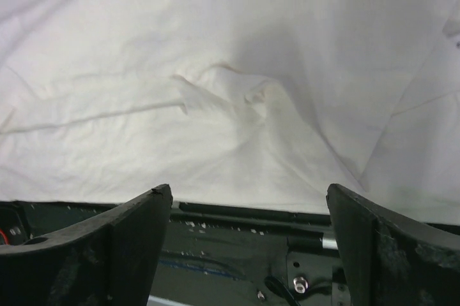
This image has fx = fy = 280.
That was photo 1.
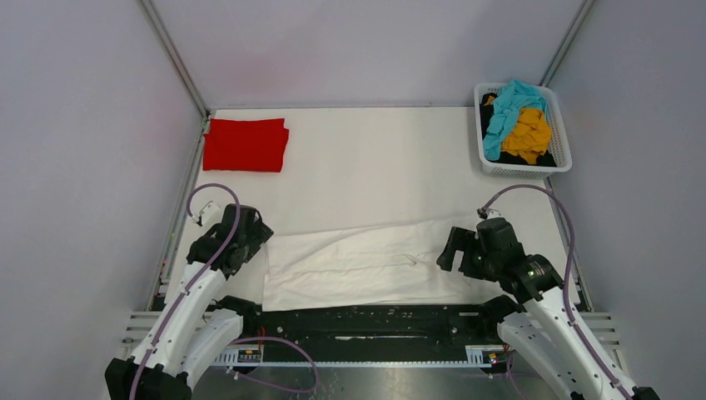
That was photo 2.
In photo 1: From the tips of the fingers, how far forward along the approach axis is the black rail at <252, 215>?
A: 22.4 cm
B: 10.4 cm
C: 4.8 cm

C

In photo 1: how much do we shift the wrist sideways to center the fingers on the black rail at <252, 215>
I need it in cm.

0.2 cm to the right

